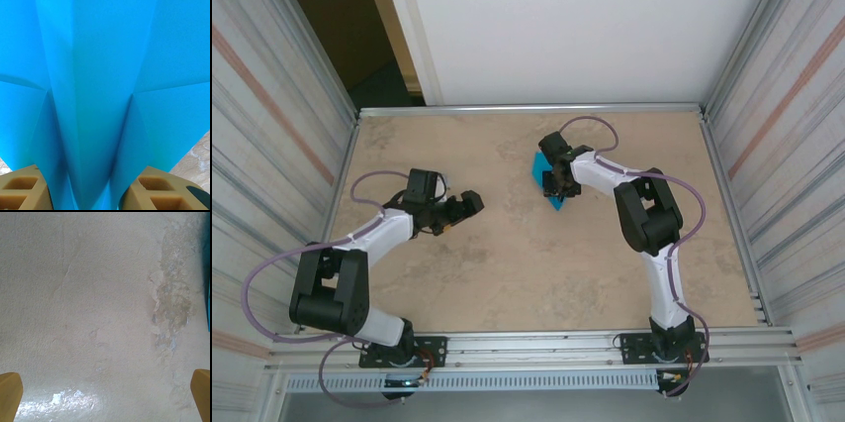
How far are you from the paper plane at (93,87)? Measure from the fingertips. Approx. 55 mm
